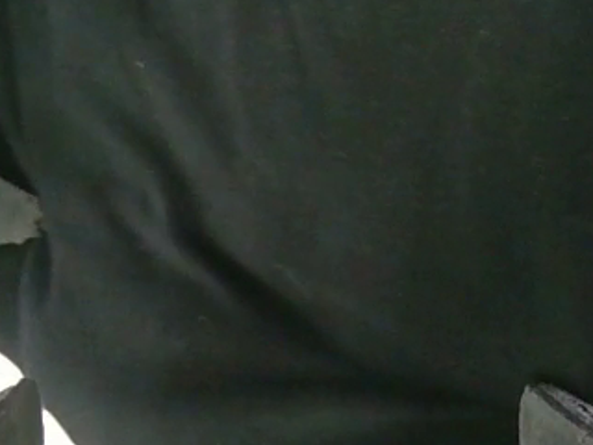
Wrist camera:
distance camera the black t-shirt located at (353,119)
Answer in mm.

165 millimetres

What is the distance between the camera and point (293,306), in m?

0.19 metres

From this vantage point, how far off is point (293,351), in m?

0.19 metres

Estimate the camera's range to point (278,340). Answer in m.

0.19 metres

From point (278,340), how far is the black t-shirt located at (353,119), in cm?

6 centimetres

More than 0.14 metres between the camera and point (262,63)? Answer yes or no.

yes

